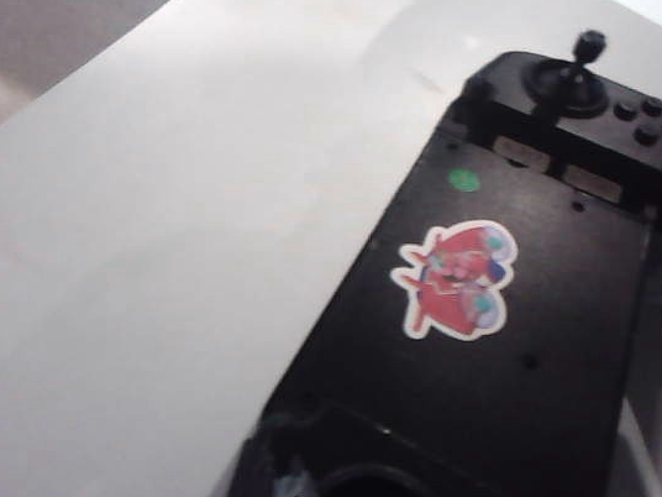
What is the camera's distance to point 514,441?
0.447 feet

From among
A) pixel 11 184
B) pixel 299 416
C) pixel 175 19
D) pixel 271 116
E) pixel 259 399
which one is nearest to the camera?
pixel 299 416

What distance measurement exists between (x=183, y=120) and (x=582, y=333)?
0.155 meters

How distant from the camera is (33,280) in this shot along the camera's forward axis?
165mm

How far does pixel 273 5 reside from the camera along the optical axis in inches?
10.41

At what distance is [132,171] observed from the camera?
0.638 feet

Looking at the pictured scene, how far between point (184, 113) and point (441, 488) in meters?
0.160

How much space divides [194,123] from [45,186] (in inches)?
2.26

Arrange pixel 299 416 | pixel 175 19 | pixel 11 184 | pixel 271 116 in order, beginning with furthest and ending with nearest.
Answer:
pixel 175 19 → pixel 271 116 → pixel 11 184 → pixel 299 416

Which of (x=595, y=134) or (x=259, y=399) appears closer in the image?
(x=259, y=399)

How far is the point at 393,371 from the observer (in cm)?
14.3

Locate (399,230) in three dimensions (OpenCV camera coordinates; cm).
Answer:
(2.1, -0.6, 17.2)

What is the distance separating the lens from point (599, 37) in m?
0.192

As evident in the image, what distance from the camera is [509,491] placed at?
0.127 metres

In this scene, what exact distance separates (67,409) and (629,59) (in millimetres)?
319

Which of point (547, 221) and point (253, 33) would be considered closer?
point (547, 221)

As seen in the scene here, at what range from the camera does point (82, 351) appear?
157 millimetres

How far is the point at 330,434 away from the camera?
127mm

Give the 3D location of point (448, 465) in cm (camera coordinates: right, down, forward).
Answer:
(2.7, 5.0, 12.9)

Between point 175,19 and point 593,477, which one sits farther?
point 175,19

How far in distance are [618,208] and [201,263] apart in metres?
0.141

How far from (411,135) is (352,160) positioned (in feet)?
0.107

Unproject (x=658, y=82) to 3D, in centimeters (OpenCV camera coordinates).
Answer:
(17.7, -9.0, 30.4)
